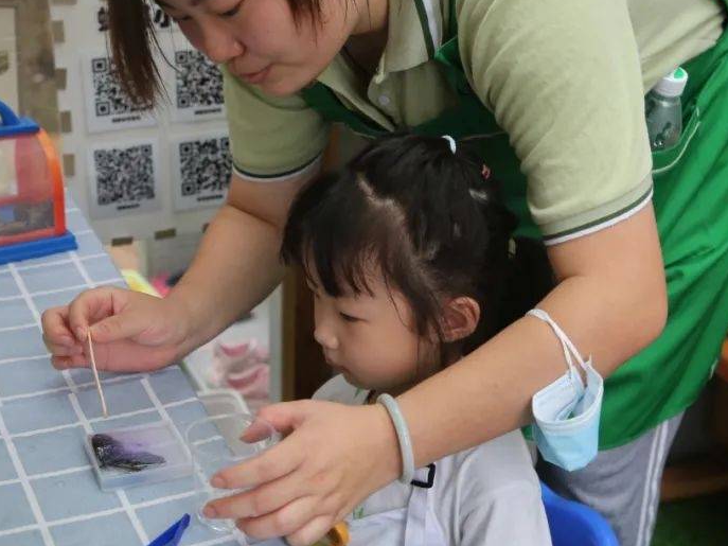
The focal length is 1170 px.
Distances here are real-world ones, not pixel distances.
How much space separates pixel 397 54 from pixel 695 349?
1.66 feet

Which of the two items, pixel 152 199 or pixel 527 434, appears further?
pixel 152 199

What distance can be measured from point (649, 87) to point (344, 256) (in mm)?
339

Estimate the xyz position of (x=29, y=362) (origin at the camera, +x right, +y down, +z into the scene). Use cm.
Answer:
(-36, 10, 126)

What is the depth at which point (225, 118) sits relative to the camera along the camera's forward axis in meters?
1.99

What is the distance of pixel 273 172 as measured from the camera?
4.34 ft

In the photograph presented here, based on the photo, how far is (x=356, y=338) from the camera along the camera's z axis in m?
1.14

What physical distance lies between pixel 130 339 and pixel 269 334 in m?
1.10

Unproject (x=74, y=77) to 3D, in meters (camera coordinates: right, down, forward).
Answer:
(-0.45, -0.31, 1.84)

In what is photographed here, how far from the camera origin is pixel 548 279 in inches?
47.6

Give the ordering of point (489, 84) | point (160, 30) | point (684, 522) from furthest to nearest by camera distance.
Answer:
point (684, 522) > point (160, 30) > point (489, 84)

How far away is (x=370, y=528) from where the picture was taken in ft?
3.81

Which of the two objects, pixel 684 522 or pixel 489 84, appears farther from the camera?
pixel 684 522

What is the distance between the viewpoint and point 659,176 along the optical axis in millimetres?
1208

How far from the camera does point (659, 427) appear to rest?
1333 millimetres

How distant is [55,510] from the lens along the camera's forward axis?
1.02 metres

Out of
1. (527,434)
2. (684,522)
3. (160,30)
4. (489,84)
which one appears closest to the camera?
(489,84)

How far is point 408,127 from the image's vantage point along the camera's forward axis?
3.93 ft

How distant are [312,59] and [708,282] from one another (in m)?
0.51

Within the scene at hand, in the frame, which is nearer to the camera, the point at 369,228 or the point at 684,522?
the point at 369,228

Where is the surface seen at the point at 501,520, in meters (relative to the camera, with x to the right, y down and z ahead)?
(0.13, 0.23, 1.10)

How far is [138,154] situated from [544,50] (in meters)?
1.13

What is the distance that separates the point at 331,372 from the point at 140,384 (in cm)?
104
